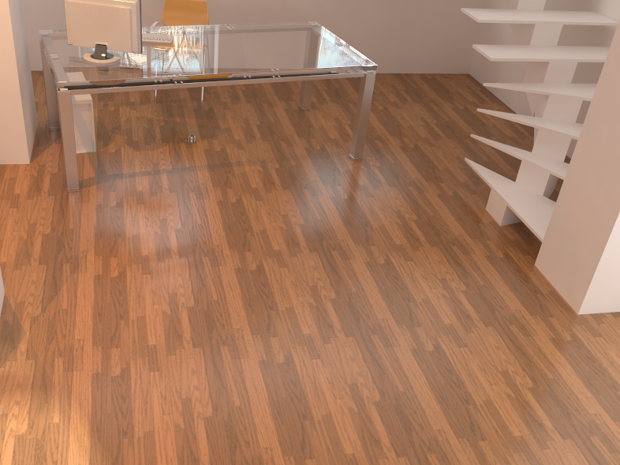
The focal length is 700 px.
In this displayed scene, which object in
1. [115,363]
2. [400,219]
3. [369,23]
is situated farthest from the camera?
[369,23]

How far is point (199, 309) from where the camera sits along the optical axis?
3.72m

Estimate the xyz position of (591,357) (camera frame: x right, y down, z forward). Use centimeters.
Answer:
(148, 66, 375)

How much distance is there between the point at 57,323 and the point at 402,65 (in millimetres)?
4935

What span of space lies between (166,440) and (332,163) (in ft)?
9.68

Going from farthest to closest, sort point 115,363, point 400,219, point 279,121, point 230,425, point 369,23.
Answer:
point 369,23, point 279,121, point 400,219, point 115,363, point 230,425

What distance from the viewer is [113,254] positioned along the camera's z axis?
407 centimetres

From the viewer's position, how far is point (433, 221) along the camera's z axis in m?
4.80

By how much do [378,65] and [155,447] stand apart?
525 centimetres

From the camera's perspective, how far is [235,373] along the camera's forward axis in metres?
3.34

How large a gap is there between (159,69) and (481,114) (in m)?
3.24

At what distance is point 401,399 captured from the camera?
332 cm

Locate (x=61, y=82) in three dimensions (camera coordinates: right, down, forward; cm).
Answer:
(-153, -92, 427)

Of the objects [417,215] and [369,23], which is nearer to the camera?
[417,215]

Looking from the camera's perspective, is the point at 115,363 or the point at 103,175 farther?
the point at 103,175

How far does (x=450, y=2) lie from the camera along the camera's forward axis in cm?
709

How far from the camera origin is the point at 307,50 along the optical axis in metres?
5.28

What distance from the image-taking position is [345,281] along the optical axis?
4094mm

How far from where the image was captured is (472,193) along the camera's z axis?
5212 millimetres

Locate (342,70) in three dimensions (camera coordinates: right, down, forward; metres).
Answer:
(0.23, -1.15, 5.04)

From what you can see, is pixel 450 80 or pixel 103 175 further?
pixel 450 80

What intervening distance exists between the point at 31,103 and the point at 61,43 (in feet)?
1.97

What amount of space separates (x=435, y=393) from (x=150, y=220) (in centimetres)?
212
